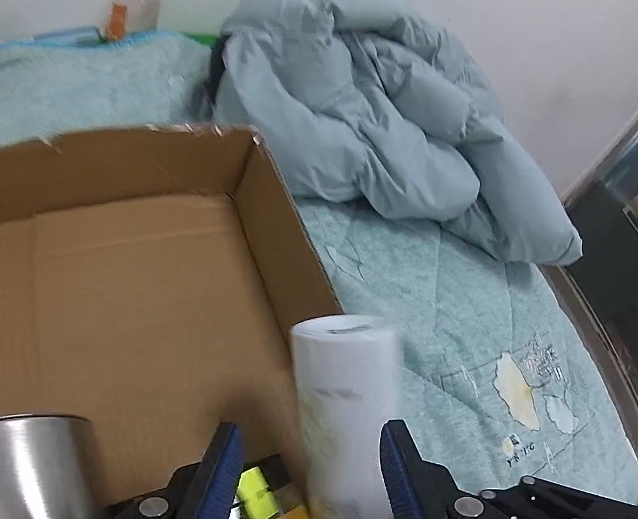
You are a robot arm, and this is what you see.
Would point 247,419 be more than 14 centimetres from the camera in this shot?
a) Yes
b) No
a) Yes
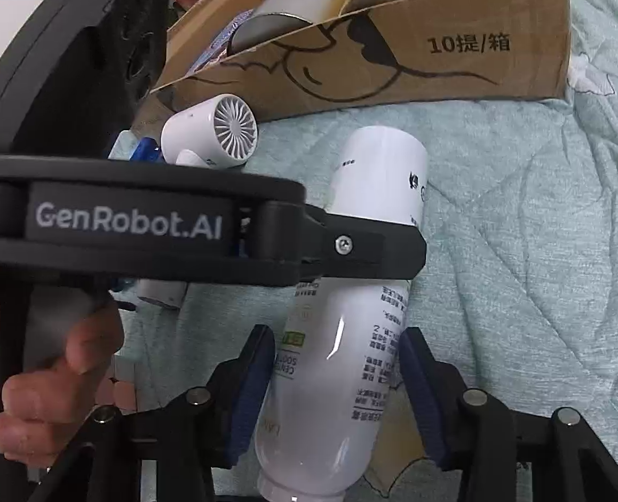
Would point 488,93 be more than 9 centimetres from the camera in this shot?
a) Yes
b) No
a) Yes
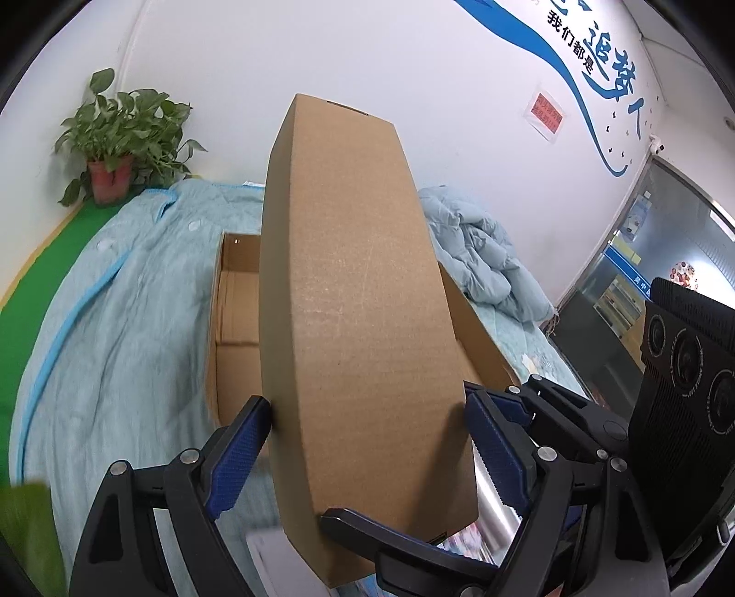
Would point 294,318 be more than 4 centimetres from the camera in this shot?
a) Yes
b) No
a) Yes
